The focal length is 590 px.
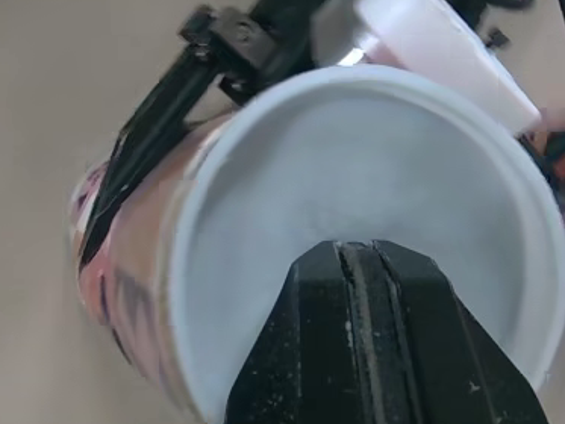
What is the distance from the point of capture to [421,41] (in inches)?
4.78

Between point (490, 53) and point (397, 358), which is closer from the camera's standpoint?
point (397, 358)

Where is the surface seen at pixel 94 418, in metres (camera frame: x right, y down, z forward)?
(-0.060, 0.067, 0.193)

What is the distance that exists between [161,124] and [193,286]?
0.178ft

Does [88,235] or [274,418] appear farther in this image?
[88,235]

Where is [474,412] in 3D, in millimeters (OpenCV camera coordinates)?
(20, 20, 59)

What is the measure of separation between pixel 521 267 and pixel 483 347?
0.039 meters

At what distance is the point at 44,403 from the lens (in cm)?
18.7

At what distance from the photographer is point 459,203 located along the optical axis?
0.336 feet

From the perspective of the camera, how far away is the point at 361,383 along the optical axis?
62 millimetres

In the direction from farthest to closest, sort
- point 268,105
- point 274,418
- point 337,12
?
1. point 337,12
2. point 268,105
3. point 274,418

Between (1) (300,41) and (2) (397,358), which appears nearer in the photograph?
(2) (397,358)

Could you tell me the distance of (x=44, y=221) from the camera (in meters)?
0.184

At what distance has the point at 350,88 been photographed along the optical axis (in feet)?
0.312

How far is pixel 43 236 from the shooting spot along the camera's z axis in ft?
0.605

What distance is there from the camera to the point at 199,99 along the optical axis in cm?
13.5

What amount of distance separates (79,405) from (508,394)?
6.37 inches

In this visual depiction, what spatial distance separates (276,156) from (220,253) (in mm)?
19

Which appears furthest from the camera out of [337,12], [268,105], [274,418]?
[337,12]

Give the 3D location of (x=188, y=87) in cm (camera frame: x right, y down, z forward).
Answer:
(-2.1, -2.8, 13.2)

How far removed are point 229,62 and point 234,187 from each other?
4.5cm

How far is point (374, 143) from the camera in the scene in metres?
0.102

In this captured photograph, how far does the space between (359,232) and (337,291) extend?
34mm
